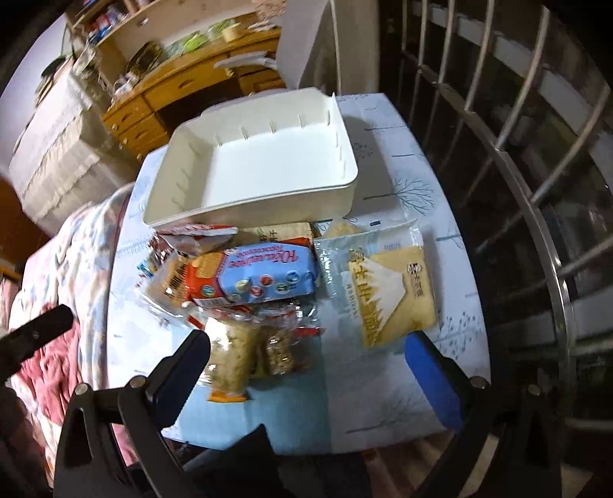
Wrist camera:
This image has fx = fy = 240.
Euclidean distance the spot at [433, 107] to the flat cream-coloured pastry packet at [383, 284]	20.5 inches.
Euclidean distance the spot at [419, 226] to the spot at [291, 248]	7.6 inches.
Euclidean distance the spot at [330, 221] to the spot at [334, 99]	8.5 inches.
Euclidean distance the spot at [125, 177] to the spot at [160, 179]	51.7 inches.
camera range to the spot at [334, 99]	12.5 inches.
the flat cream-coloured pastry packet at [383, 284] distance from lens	9.8 inches.
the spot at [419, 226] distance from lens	12.4 inches.
